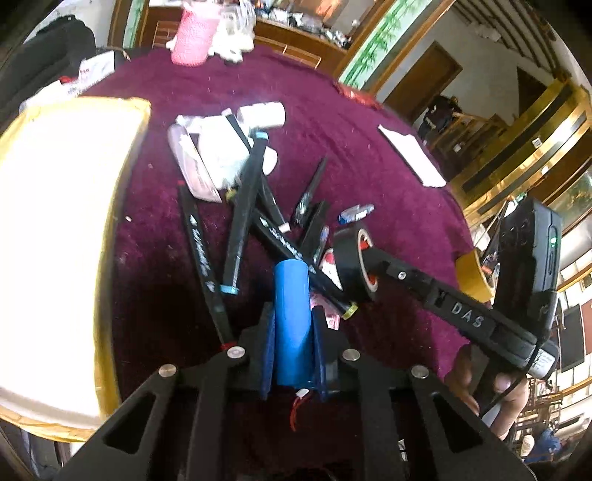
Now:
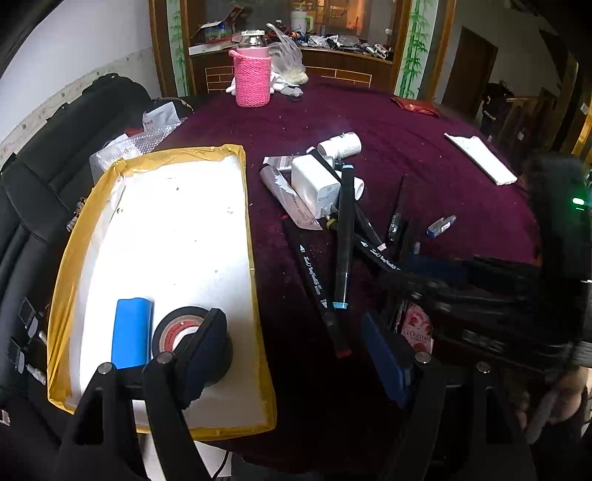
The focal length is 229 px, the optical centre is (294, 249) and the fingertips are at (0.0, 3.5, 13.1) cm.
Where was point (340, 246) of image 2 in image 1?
[236, 221]
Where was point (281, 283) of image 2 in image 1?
[165, 259]
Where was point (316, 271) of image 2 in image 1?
[205, 248]
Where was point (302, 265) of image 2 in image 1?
[190, 240]
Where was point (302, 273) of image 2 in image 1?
[190, 249]
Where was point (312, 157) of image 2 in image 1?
[226, 120]
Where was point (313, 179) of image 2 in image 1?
[220, 144]
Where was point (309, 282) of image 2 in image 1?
[195, 260]
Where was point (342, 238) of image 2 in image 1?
[239, 212]
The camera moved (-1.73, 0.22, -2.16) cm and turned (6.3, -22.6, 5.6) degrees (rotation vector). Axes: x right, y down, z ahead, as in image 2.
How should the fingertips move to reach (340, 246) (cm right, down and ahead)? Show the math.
Same point in image 1: (236, 221)
Lens distortion: too large to triangulate
Depth by eye: about 19.6 cm
Right of the camera: about 4.1 cm
Down from the camera: about -0.3 cm
Offset = (right, down, depth) - fingertips = (4.1, -0.3, 19.6) - (0.0, 3.5, 13.1) = (4.1, -3.8, 6.5) cm
Between the fingers? no
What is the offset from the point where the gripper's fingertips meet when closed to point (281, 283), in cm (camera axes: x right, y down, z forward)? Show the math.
Same point in image 1: (165, 259)
Lens distortion: too large to triangulate
Depth by eye: about 19.7 cm
Right of the camera = (x - centre x) * depth / focal length = (281 - 294) * 19.7 / 229 = -1.1 cm
Down from the camera = (y - centre y) * depth / focal length = (283 - 249) * 19.7 / 229 = 2.9 cm
Offset = (right, down, depth) - fingertips = (-1.1, 2.9, 19.7) - (0.0, 3.5, 13.1) = (-1.1, -0.6, 6.6) cm
Between the fingers? no
